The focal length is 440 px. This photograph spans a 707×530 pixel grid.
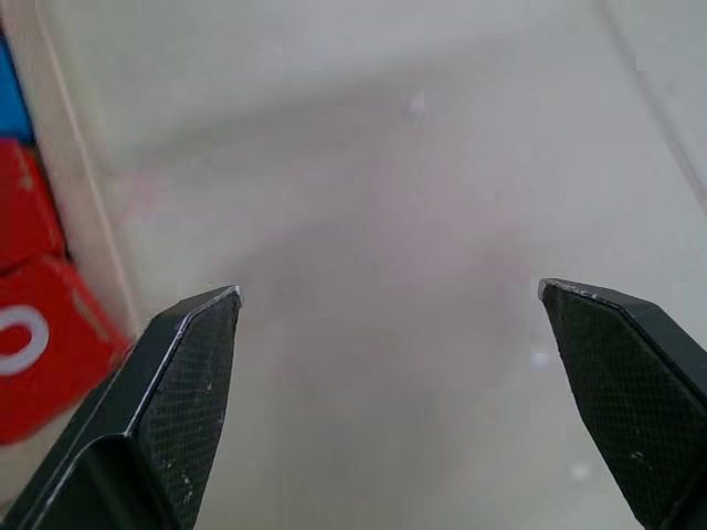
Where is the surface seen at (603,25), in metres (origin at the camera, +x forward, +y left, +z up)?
(0.153, -0.091, 0.085)

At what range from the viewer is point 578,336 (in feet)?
0.281

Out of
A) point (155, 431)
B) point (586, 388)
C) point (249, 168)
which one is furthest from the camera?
point (249, 168)

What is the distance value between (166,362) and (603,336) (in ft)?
0.241

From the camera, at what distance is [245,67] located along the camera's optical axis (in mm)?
122

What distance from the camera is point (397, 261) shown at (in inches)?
4.59

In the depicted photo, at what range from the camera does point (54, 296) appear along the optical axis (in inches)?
3.81

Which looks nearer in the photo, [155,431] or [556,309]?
[155,431]

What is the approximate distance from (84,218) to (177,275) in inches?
1.04

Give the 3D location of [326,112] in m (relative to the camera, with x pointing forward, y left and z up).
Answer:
(0.124, 0.006, 0.043)

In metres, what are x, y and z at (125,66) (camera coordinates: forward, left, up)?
(0.116, 0.060, 0.053)

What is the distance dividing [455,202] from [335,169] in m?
0.035

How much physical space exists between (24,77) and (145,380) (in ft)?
0.317

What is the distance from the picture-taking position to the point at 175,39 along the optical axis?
0.121 metres

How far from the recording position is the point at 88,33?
11.6 cm

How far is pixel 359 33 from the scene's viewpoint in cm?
13.2

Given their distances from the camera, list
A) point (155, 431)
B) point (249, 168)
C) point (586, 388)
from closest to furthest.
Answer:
point (155, 431) < point (586, 388) < point (249, 168)

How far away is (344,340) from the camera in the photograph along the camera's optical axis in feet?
0.352

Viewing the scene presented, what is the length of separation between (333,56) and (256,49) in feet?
0.073

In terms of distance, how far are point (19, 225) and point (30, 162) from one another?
17mm

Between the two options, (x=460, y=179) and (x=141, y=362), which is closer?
(x=141, y=362)

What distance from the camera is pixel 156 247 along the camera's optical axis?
0.107 meters

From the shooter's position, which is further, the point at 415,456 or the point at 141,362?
the point at 415,456
